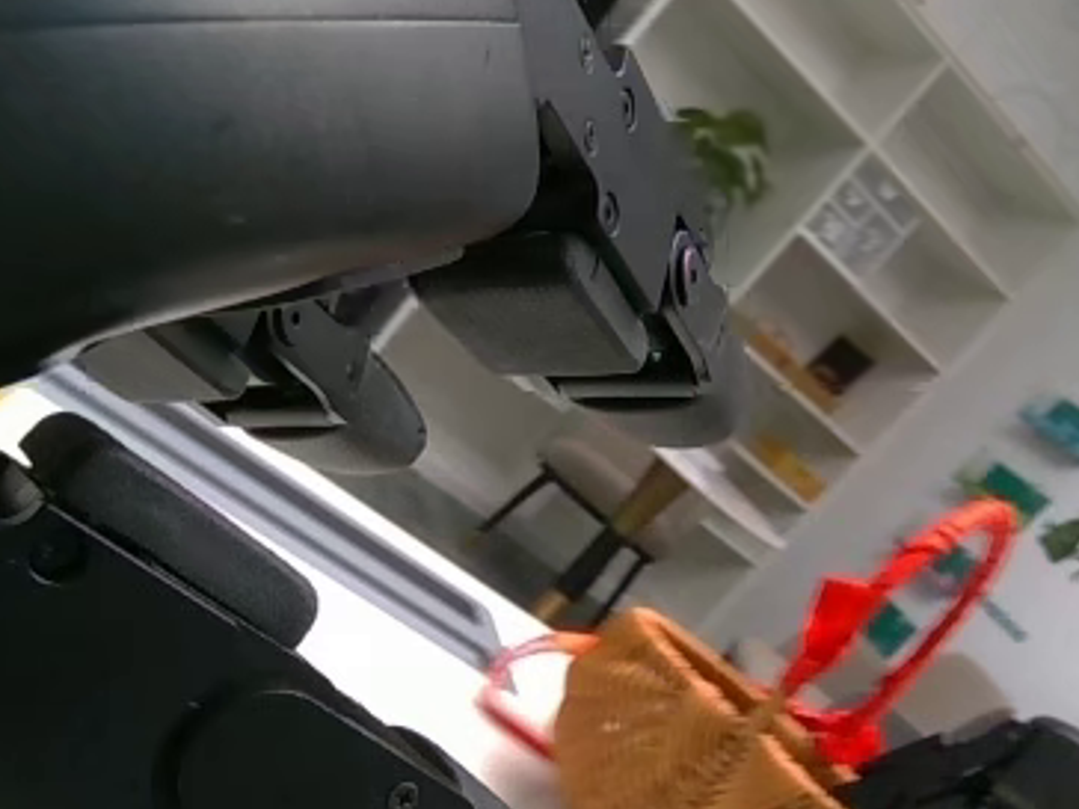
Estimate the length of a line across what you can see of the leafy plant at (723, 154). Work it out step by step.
Real size ~ 25.6 cm
Edge pixels: (723, 117), (723, 200)
Size in pixels = 200 - 117 = 83 px
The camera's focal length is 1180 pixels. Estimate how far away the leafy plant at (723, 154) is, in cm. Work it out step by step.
Distance = focal length * real size / size in pixels = 1180 * 25.6 / 83 = 364.0 cm
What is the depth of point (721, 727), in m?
0.450
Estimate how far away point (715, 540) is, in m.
4.028
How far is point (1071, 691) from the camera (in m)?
2.978
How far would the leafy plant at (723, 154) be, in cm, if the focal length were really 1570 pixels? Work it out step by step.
Distance = focal length * real size / size in pixels = 1570 * 25.6 / 83 = 484.2 cm
